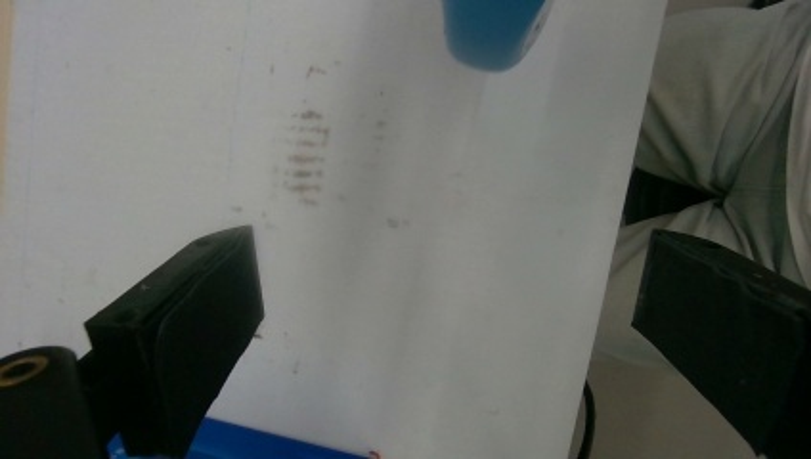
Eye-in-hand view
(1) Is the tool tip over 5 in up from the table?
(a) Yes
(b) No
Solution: (a) Yes
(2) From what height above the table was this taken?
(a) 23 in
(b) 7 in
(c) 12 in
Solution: (c) 12 in
